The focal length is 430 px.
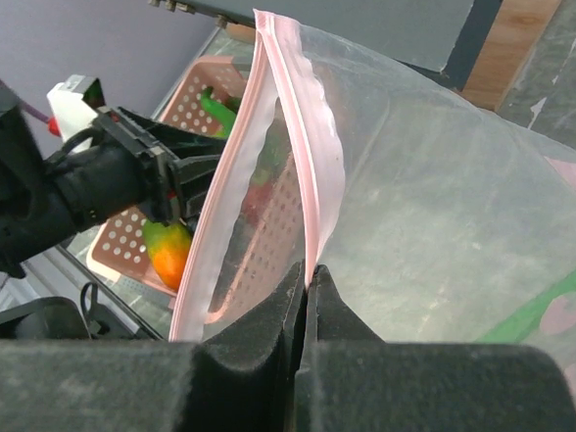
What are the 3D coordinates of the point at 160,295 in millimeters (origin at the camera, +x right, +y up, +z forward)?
(-157, -98, 541)

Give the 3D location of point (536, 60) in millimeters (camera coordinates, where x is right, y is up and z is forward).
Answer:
(269, 169, 437)

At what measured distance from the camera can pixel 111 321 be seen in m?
0.545

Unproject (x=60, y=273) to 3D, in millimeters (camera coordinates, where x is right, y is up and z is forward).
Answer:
(-324, -83, 634)

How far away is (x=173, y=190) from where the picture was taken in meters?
0.355

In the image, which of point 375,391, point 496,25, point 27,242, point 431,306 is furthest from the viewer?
point 496,25

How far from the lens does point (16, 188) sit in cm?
28.6

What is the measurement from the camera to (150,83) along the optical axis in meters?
0.720

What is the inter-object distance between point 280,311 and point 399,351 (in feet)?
0.220

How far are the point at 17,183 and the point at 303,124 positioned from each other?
0.241m

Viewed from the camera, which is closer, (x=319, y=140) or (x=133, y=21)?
(x=319, y=140)

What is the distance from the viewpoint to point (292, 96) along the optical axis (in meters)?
0.125

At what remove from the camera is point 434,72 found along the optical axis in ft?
0.732

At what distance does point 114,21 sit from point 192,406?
0.720 meters

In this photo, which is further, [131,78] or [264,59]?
[131,78]

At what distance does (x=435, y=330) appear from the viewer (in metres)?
0.250

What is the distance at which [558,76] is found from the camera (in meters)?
0.419

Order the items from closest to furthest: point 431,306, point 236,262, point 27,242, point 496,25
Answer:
1. point 236,262
2. point 431,306
3. point 27,242
4. point 496,25

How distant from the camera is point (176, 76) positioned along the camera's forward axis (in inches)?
29.44

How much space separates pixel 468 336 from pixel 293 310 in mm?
202

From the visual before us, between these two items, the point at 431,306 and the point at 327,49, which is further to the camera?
the point at 431,306

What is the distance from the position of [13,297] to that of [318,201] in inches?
27.22

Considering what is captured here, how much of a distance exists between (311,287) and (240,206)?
69 millimetres
